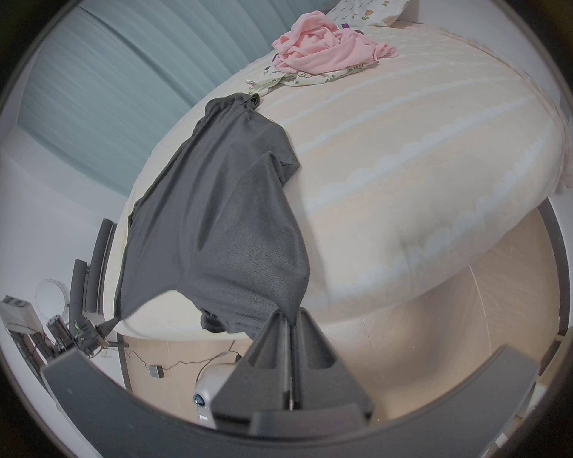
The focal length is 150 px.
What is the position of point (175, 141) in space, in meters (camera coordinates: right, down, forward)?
(-0.517, -0.411, 0.563)

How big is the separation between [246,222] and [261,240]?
0.023 m

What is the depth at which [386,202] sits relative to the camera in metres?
0.106

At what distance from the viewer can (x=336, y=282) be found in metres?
0.108

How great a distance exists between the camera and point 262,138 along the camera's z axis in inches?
7.17

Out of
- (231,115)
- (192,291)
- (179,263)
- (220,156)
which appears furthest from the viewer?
(231,115)

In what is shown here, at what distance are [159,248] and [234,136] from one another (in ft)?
0.782

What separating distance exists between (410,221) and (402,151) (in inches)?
2.69

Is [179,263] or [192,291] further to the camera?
[179,263]

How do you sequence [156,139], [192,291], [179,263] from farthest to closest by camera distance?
[156,139], [179,263], [192,291]

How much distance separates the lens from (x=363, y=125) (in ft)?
0.462

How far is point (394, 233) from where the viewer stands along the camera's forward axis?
9.8 cm

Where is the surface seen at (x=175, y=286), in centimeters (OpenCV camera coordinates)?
(-14.8, 7.6, 17.3)

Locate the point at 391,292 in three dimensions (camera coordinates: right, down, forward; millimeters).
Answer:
(83, 49, 101)

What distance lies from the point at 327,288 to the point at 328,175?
0.322 feet

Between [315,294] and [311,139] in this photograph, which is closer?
[315,294]

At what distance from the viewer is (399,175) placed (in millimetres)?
107

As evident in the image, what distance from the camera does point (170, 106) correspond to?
3.291 ft

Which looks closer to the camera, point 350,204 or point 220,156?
point 350,204

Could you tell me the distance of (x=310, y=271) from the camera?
116 mm

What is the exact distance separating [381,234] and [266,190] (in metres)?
0.098

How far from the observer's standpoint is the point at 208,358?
1.915ft
